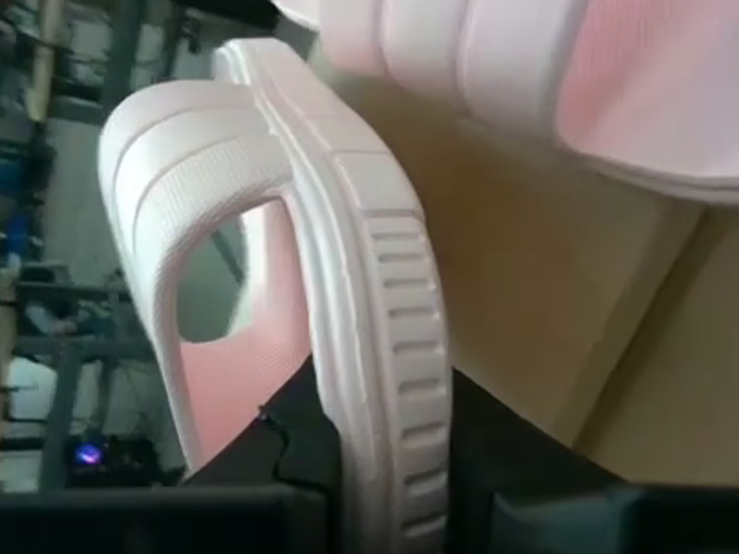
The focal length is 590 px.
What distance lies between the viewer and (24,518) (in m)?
0.034

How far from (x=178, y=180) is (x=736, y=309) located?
0.159 meters

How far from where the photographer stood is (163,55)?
8.708 ft

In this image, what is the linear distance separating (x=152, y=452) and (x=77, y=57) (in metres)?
2.091

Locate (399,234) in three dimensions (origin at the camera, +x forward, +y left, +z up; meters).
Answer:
(0.085, -0.004, 0.006)

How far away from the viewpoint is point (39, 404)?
3085 mm

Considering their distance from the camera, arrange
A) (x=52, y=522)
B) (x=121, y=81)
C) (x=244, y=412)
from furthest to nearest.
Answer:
(x=121, y=81), (x=244, y=412), (x=52, y=522)

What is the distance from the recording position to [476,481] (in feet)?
0.214

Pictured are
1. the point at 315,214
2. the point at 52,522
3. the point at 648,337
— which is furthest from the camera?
the point at 648,337

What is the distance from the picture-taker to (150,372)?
3307mm

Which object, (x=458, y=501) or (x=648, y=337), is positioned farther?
(x=648, y=337)

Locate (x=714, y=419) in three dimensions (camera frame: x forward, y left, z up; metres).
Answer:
(0.180, -0.099, -0.041)

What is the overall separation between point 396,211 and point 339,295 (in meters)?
0.016

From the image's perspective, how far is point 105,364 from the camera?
10.548ft

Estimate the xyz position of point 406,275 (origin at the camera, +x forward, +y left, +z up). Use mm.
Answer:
(83, -5, 0)

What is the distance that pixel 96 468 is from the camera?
10.115 ft

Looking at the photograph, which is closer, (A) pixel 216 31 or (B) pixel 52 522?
(B) pixel 52 522

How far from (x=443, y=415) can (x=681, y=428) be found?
14.2 cm

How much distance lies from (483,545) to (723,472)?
0.145 metres

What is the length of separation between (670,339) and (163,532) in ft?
0.618

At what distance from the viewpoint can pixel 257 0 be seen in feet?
7.384

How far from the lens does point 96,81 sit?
2639mm

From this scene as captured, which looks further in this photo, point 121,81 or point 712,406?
point 121,81
